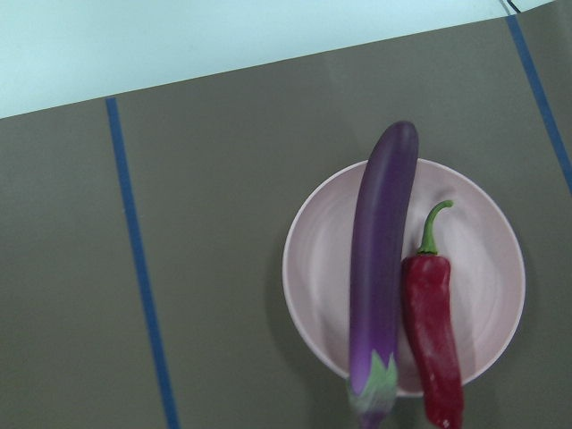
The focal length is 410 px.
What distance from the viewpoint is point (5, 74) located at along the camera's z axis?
0.399 metres

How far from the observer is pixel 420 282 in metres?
0.345

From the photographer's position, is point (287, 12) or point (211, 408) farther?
point (287, 12)

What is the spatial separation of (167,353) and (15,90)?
28.7 cm

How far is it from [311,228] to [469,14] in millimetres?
276

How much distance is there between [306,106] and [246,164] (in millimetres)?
80

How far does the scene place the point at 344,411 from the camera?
0.355 meters

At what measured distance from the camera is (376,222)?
0.331 metres

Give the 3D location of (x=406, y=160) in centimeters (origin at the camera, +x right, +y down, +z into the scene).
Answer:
(10.0, -4.7, 34.6)

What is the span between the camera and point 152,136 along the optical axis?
0.389m

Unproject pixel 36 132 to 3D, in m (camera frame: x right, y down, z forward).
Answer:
(-0.234, -0.078, 0.388)

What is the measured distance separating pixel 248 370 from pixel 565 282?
0.294m

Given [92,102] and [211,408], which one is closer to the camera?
[211,408]

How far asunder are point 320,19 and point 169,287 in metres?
0.302

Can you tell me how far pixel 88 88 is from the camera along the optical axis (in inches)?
15.74

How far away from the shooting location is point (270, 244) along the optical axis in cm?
37.6

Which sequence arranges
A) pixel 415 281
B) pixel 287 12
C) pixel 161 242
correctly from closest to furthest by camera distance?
pixel 415 281 → pixel 161 242 → pixel 287 12

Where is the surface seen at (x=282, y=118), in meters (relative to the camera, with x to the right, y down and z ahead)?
(-0.003, -0.093, 0.394)

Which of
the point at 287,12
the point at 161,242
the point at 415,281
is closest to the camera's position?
the point at 415,281

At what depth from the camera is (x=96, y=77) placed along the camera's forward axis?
1.319ft

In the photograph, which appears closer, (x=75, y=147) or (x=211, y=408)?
(x=211, y=408)

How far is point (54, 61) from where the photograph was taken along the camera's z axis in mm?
404

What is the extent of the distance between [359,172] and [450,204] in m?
0.088
